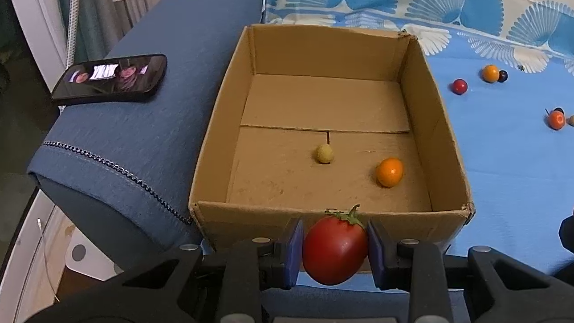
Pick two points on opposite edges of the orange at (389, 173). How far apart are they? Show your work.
Physical size ≈ 3.9 cm
Edge pixels: (389, 157), (389, 187)
Size in pixels = 187 - 157 = 30 px
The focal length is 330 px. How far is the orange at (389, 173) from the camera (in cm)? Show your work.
Depth = focal length · physical size / size in pixels = 330 · 3.9 / 30 = 42.9 cm
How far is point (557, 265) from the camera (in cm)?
39.1
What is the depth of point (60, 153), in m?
0.263
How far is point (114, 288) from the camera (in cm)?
6.2
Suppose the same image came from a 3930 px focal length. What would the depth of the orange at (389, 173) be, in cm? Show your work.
Depth = focal length · physical size / size in pixels = 3930 · 3.9 / 30 = 510.9 cm
